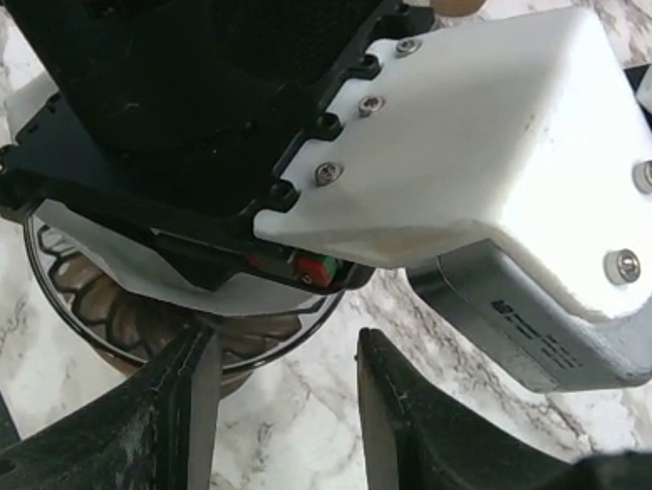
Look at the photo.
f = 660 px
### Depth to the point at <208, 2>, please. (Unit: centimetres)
about 12.0 cm

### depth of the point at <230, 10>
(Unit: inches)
about 4.5 in

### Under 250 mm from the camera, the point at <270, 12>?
yes

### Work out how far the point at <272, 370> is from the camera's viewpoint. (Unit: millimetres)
about 405 mm

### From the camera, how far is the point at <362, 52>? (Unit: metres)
about 0.150 m

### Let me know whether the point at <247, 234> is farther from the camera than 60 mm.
yes

